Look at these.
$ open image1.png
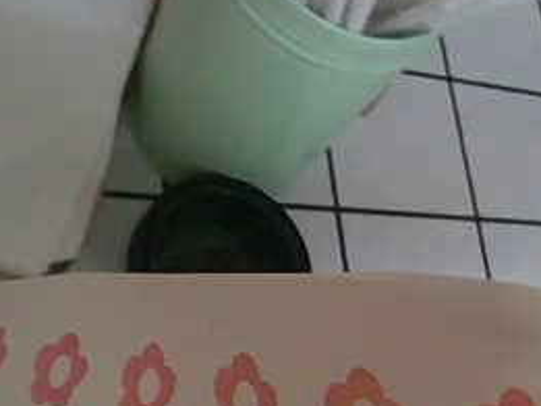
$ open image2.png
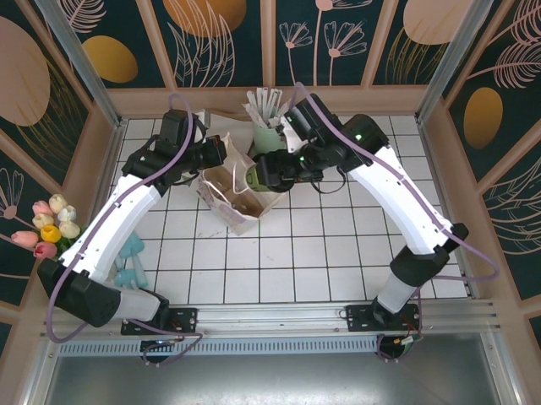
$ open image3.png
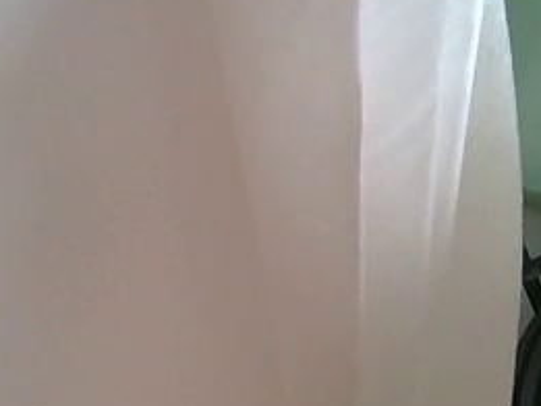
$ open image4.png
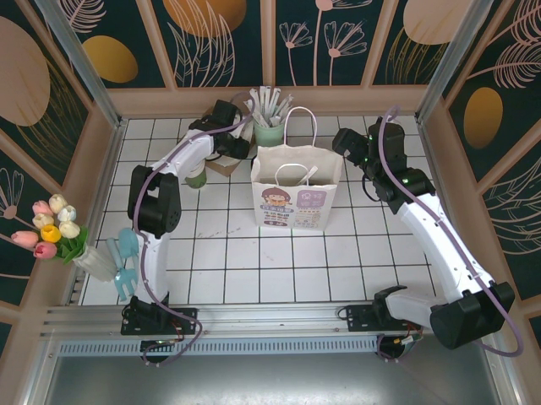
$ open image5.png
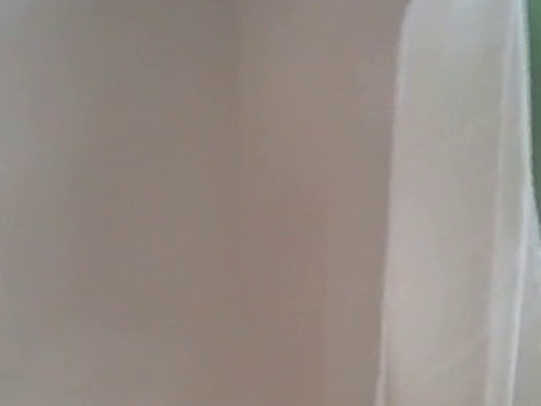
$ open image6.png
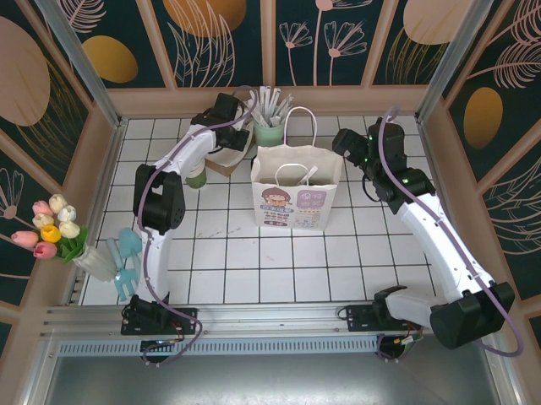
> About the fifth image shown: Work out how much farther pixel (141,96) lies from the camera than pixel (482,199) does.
Approx. 7.1 centimeters
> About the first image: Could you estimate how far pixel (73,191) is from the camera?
Approx. 35.9 centimeters
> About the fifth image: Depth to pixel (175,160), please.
Approx. 16.2 centimeters
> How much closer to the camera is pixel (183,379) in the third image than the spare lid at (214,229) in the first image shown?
28.8 centimeters
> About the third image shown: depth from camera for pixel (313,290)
Approx. 12.7 centimeters
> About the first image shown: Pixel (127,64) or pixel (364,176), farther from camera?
Pixel (364,176)
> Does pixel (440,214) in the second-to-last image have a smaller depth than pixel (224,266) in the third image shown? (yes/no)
Yes
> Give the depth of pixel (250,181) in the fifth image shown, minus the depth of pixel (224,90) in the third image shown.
2.0 centimeters
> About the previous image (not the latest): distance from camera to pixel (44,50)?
Approx. 17.0 centimeters
